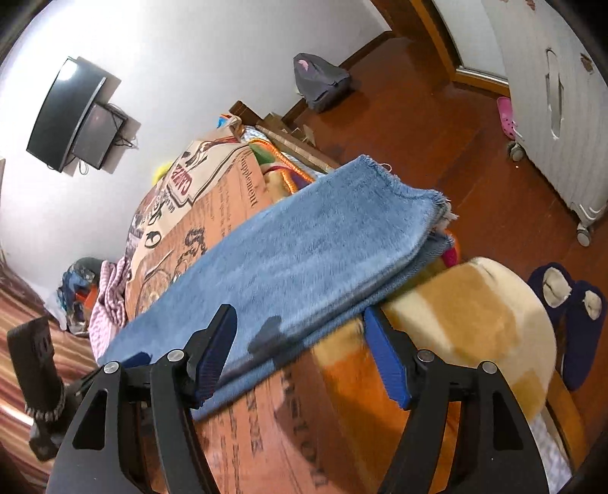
What's the straight distance from pixel column 130, row 269 over to the beige-orange blanket @ column 475, row 304? Tell me briefly.
=> Just about 599 millimetres.
What is the depth value of the pants @ column 304, row 259? Tell me briefly.
=> Its depth is about 151 millimetres.
In this image, is the grey backpack @ column 320, row 82 over 480 millimetres away from the camera? Answer yes or no.
=> Yes.
What's the spatial distance between pixel column 295, row 352 and pixel column 284, row 334? Tell me briefly.
=> Roughly 12 millimetres in a straight line.
Between pixel column 295, row 352 and pixel column 276, row 167, which is at greater depth? Tell me briefly.
=> Pixel column 276, row 167, it's more distant.
Compute the depth of the beige-orange blanket @ column 475, row 304 in camera coordinates. Tell me briefly.
=> 103 millimetres from the camera.
